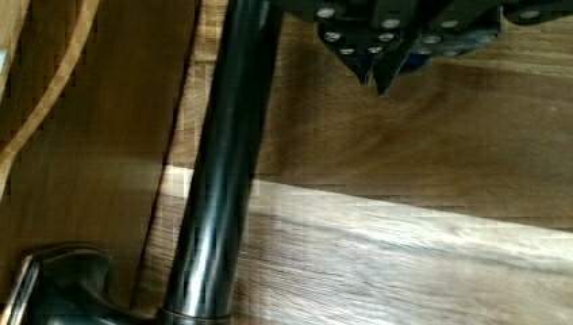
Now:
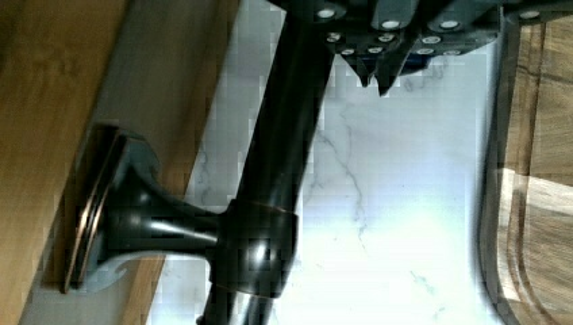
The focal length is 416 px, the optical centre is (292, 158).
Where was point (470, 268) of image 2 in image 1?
hidden
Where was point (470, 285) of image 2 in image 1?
hidden
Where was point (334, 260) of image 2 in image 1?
out of view
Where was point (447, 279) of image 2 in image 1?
hidden
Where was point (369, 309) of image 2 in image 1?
out of view
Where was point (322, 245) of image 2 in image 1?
out of view
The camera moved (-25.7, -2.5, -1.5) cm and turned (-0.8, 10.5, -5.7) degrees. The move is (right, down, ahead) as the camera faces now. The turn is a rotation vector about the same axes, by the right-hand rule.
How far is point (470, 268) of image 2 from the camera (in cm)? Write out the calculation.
In image 1: hidden, so can't triangulate
Depth by eye ≈ 22.1 cm
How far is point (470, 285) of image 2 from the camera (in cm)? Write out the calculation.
In image 1: hidden, so can't triangulate
Depth by eye ≈ 21.9 cm
